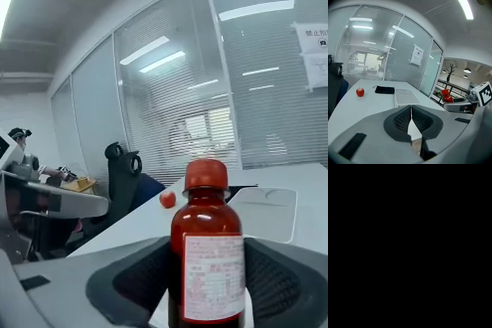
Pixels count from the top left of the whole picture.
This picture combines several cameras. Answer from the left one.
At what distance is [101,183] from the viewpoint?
1961 mm

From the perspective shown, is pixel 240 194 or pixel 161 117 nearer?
pixel 240 194

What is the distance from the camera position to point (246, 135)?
2.870ft

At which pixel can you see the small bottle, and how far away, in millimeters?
[207, 250], 77 millimeters

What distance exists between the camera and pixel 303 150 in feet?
2.188

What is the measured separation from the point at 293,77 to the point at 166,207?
1.054 m

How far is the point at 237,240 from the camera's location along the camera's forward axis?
0.081 m

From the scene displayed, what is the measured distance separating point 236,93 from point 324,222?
88.8 centimetres

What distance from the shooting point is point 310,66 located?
517mm

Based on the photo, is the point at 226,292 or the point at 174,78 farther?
the point at 174,78

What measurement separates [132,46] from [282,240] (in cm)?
172.8

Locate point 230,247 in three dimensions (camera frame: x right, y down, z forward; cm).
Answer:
(3.7, 5.1, 7.7)

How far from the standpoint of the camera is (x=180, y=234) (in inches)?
3.66

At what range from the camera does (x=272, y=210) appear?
30.3cm

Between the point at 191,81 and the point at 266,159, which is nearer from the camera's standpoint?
the point at 266,159

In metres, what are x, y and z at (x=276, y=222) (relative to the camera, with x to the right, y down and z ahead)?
(0.243, 0.137, 0.264)

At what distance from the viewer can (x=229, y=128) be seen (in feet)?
3.082

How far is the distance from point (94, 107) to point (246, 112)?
1656mm
